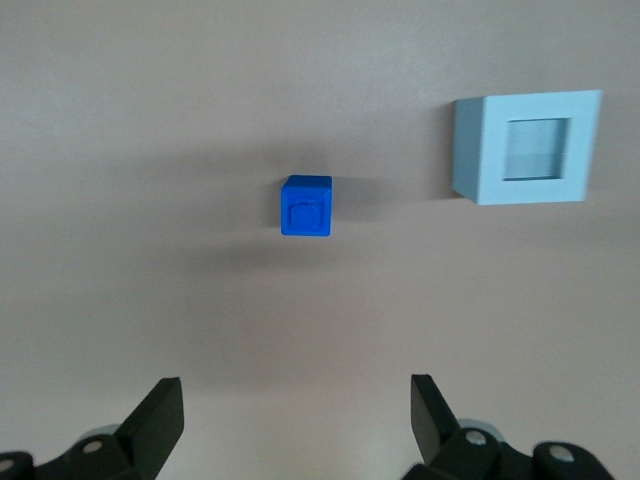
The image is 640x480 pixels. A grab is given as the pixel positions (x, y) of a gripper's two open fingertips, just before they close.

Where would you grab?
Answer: [[273, 205], [342, 208]]

